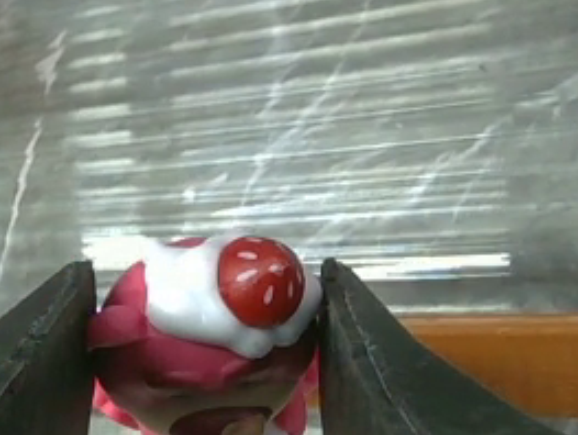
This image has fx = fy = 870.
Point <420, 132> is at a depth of 0.239m.
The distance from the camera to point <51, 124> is 0.299m.
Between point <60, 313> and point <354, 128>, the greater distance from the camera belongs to point <354, 128>.
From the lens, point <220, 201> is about 0.257m away.
